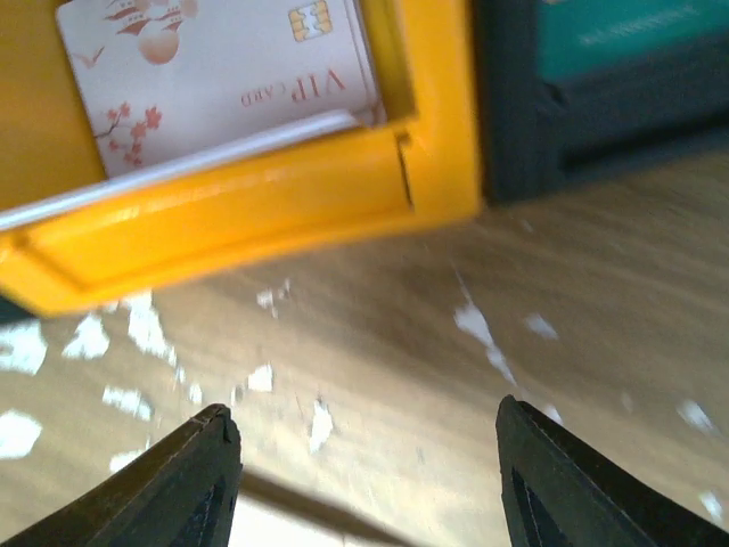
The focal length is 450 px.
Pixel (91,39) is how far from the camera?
13.2 centimetres.
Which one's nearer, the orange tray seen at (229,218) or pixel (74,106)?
The orange tray seen at (229,218).
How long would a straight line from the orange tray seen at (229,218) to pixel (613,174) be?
8.5 centimetres.
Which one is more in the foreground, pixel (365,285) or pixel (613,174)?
Pixel (613,174).
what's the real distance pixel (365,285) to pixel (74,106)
10.3 centimetres.
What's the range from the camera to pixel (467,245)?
13.4 centimetres.
